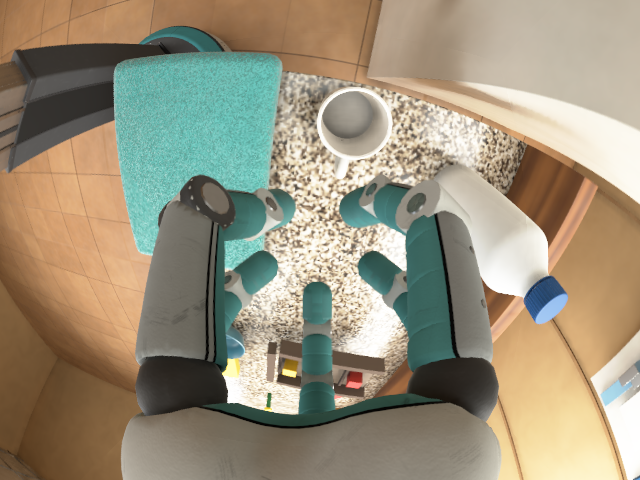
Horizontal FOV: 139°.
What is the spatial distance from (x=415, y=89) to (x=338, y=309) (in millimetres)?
943

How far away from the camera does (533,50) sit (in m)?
0.157

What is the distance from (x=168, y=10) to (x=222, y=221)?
1.483 metres

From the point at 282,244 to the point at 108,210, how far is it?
5.555ft

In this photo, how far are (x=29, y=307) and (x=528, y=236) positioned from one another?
5512 mm

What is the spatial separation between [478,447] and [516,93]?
0.340 meters

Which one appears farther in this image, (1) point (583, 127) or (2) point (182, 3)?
(2) point (182, 3)

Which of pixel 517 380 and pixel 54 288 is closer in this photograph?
pixel 517 380

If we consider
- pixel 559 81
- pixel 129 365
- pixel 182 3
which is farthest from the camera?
pixel 129 365

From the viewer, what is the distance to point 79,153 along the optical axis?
1142 mm

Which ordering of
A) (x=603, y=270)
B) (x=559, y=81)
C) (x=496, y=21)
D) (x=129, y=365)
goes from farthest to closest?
(x=129, y=365), (x=603, y=270), (x=496, y=21), (x=559, y=81)

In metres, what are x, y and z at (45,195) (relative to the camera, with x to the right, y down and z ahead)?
(-2.236, -0.363, 1.280)

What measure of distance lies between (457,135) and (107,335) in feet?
12.171

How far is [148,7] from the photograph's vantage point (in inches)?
28.93

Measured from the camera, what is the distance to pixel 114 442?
262.7 centimetres

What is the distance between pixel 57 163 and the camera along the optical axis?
45.38 inches

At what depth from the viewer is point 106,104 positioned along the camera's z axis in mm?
573

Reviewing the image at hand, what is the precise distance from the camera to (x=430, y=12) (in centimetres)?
38.6

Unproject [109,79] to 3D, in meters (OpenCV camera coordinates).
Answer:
(-0.597, -0.455, 0.476)

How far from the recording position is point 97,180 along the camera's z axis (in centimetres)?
126.3

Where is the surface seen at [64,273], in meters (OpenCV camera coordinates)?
(-2.607, 0.342, 1.767)

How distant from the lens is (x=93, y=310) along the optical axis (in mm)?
2069

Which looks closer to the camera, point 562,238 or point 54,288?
point 562,238
